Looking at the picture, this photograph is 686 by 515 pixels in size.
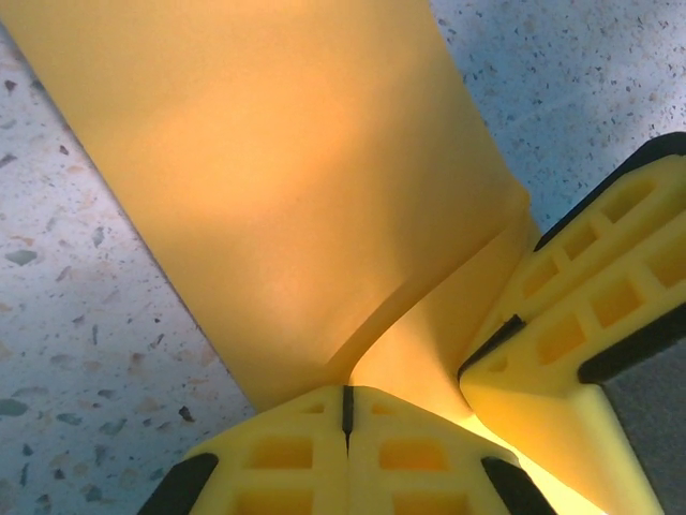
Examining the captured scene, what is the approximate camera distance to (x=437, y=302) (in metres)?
0.104

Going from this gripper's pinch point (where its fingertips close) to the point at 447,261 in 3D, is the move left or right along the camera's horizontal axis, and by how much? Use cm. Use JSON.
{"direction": "right", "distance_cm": 2.6}

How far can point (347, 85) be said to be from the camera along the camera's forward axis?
0.334 feet

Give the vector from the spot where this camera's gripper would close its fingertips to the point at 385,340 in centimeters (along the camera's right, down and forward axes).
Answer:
(0.9, -1.5, 0.5)

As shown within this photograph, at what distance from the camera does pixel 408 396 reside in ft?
0.322

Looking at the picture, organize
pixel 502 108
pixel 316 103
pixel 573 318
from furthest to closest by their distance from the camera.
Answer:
1. pixel 502 108
2. pixel 316 103
3. pixel 573 318

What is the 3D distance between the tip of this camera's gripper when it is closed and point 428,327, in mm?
27

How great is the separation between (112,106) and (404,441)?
8.2 cm

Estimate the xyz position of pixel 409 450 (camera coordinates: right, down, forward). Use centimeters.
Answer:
(1.1, 3.3, 7.0)

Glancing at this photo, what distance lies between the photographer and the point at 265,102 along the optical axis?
9.3 centimetres

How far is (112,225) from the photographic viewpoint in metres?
0.081

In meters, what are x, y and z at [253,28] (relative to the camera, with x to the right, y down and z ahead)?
(-0.020, -0.051, 0.092)

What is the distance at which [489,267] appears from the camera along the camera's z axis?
11.2 cm

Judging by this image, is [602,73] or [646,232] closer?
[646,232]

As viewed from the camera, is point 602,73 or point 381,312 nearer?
point 381,312

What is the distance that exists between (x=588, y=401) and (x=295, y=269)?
60 millimetres

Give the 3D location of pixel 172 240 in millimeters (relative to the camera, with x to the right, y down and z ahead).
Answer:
(-35, -3, 84)

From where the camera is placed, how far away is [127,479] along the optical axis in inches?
3.10

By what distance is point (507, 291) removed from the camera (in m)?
0.108

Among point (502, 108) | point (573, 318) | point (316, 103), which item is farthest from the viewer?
point (502, 108)

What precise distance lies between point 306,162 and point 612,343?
6.9 centimetres

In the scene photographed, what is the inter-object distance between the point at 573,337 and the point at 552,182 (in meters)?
0.072

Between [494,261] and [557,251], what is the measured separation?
0.020m

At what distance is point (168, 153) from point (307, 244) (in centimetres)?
3.4

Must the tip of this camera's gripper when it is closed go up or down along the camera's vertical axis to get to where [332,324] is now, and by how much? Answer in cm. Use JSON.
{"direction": "up", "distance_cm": 1.9}

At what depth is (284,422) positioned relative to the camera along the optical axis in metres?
0.073

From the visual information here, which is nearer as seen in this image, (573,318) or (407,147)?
(573,318)
